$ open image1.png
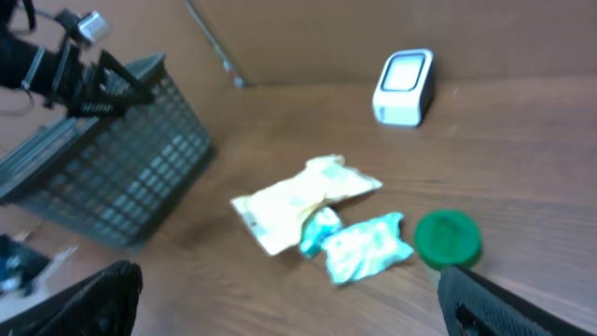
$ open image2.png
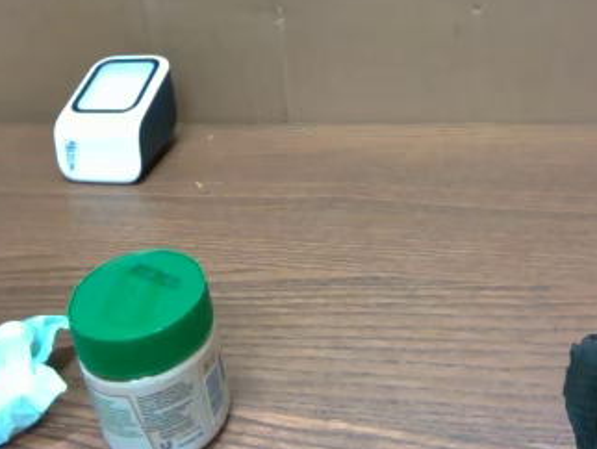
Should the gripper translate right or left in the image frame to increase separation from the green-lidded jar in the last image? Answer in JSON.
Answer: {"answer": "right"}
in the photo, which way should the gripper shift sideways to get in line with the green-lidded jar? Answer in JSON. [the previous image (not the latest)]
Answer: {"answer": "right"}
